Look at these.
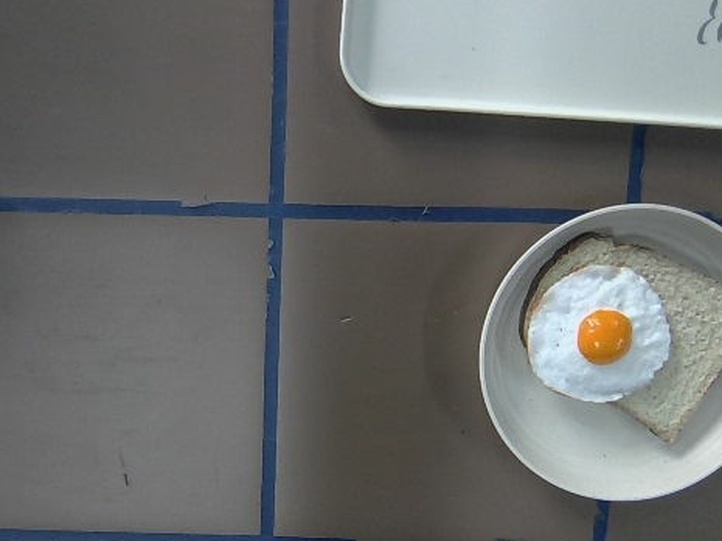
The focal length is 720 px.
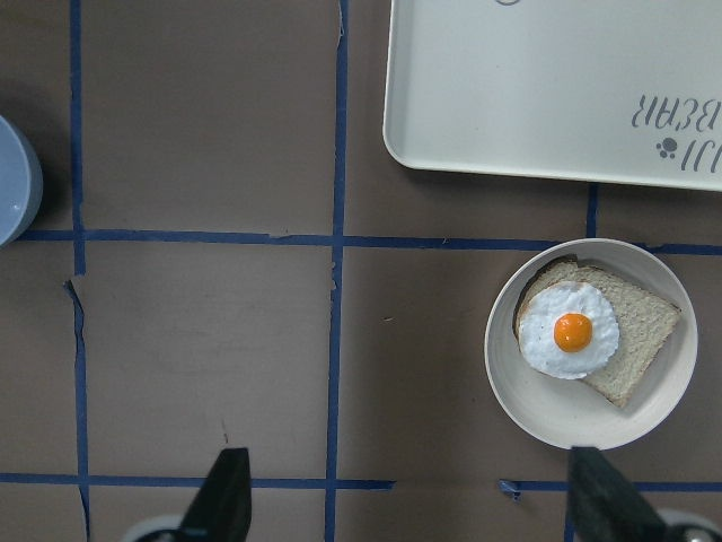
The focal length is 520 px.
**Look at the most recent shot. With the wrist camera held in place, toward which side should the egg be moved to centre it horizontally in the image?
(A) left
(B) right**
A

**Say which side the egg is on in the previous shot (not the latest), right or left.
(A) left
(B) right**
B

